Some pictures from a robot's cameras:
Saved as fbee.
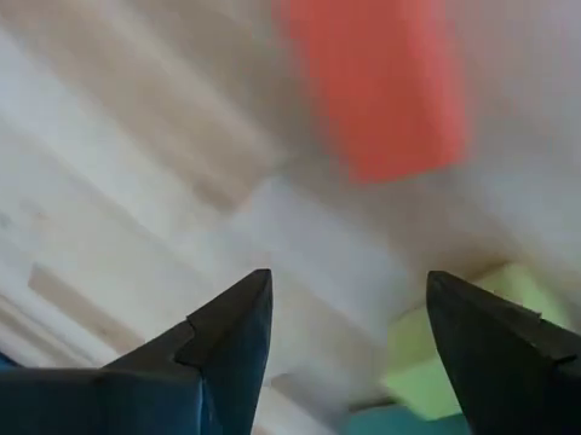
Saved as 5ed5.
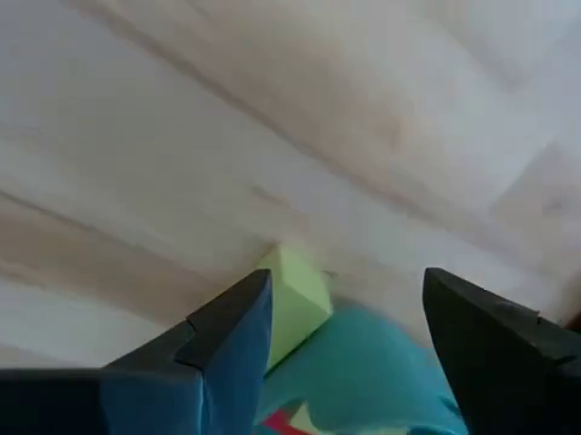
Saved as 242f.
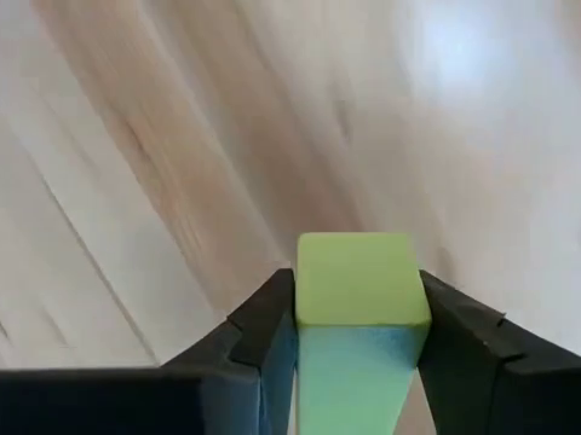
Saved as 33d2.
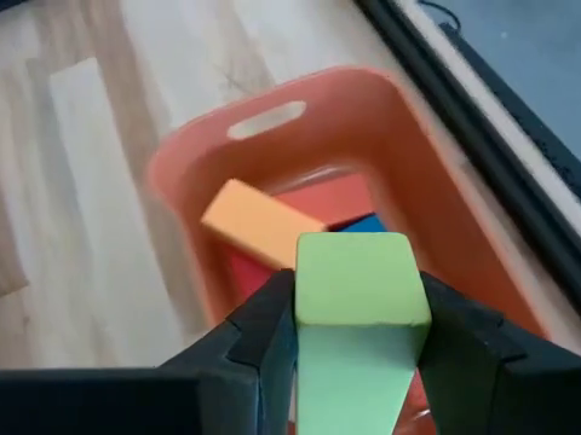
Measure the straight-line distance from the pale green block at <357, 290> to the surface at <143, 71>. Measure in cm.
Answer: 33.2 centimetres
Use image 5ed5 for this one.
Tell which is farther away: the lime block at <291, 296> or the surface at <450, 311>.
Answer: Probably the lime block at <291, 296>.
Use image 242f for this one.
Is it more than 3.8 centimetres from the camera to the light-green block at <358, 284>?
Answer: yes
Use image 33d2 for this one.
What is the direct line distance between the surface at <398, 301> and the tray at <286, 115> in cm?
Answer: Best guess: 18.1 centimetres.
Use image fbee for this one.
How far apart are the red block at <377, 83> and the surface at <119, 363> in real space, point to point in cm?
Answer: Somewhere around 7.3 centimetres.
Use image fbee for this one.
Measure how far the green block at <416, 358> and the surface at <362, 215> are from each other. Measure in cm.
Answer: Looks like 5.4 centimetres.
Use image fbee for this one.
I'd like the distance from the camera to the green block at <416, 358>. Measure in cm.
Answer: It's 13.3 centimetres away.
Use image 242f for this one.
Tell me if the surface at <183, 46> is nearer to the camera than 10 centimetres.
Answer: no
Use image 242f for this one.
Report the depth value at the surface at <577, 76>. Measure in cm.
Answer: It's 12.5 centimetres away.
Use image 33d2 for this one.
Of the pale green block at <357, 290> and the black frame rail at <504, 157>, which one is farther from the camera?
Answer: The black frame rail lies farther out.
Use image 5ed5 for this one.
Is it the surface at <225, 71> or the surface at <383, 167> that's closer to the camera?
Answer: I'd say the surface at <225, 71>.
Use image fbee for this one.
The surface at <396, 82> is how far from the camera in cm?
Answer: Its depth is about 8.4 centimetres.
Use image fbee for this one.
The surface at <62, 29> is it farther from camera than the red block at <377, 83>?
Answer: yes
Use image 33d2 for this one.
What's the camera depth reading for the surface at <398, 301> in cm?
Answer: 8.3 centimetres.
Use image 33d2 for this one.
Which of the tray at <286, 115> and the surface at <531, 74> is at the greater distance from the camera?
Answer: The surface at <531, 74> is deeper.
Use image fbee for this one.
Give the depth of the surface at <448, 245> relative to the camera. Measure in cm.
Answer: 13.6 centimetres, roughly.
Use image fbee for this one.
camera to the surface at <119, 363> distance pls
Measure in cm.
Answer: It's 6.2 centimetres away.
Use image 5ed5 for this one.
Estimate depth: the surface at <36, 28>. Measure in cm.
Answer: It's about 13.6 centimetres away.
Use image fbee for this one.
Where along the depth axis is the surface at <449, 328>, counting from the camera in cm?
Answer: The camera is 8.8 centimetres from the surface at <449, 328>.
